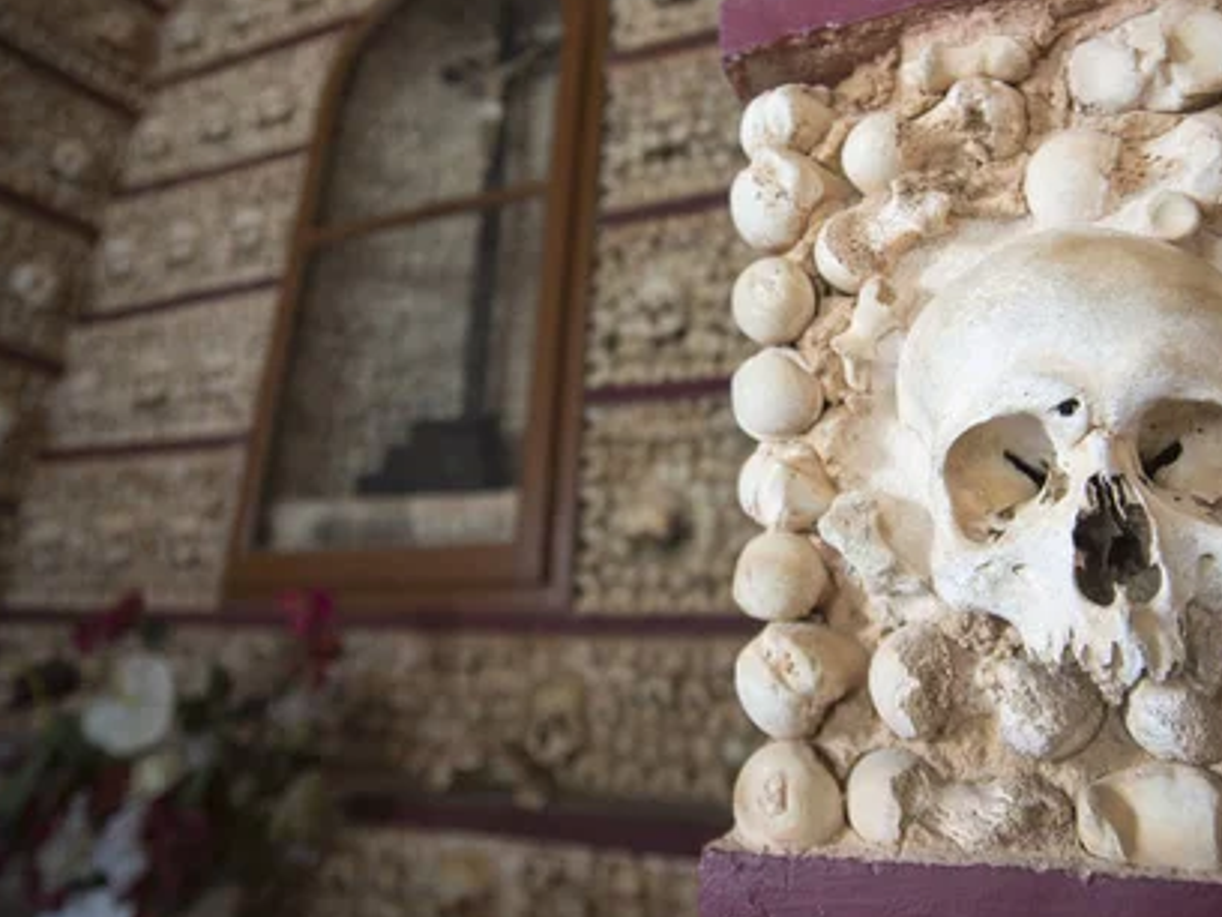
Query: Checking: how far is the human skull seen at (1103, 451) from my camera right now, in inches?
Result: 12.3 in
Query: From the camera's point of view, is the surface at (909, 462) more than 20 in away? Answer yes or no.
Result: No
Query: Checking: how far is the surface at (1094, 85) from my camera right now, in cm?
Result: 39.4 cm
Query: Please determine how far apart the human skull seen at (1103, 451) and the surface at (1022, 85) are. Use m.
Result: 0.178 m
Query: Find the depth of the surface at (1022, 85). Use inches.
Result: 16.5 in
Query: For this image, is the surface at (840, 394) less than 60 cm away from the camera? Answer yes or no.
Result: Yes
